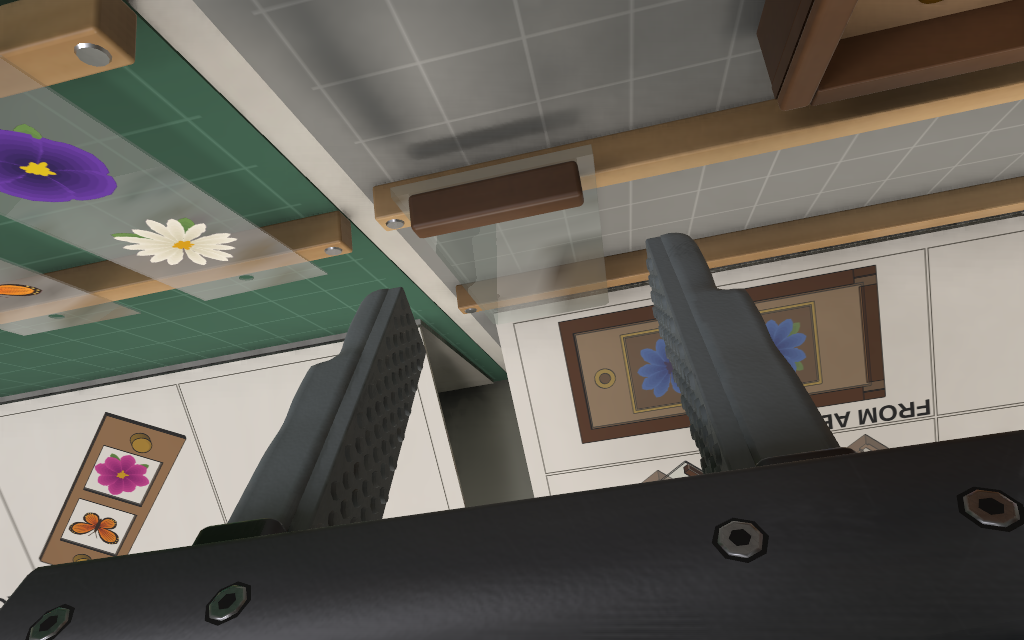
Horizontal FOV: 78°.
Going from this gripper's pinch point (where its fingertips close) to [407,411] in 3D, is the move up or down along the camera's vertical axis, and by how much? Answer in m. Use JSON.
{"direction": "down", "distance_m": 0.025}

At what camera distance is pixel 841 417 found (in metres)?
0.32

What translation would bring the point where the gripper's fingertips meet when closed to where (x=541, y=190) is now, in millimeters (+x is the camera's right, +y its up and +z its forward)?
(4, 29, 17)

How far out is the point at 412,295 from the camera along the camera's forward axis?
0.30 m

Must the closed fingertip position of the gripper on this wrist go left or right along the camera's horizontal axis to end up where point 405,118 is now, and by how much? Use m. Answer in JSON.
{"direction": "left", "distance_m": 0.033}

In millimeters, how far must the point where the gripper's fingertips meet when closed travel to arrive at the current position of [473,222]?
34

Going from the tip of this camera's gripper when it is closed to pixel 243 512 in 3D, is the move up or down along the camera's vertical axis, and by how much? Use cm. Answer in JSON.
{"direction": "down", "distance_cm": 3.4}

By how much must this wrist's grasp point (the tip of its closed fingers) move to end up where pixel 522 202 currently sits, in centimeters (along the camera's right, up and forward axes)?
(-0.1, 2.6, 1.7)

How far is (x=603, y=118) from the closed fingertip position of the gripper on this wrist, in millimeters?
63

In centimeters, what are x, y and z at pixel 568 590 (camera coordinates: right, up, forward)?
(0.5, -2.4, 5.6)

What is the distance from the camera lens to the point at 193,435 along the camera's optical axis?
35.9 centimetres

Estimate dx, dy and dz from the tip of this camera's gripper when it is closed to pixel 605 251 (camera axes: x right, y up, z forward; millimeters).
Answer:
(37, 25, 126)

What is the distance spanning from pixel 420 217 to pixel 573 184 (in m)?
0.04

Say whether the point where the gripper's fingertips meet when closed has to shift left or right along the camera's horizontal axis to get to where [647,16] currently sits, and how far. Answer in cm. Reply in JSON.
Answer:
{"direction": "right", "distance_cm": 2.7}

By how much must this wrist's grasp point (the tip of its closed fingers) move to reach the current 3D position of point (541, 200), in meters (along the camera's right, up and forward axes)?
(0.004, 0.027, 0.016)

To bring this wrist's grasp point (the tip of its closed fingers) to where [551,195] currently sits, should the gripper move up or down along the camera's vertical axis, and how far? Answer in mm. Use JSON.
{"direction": "up", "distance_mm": 28}

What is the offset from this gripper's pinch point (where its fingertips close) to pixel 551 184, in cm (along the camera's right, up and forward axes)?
(0.6, 3.1, 1.7)

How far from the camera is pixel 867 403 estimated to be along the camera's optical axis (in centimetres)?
32.1
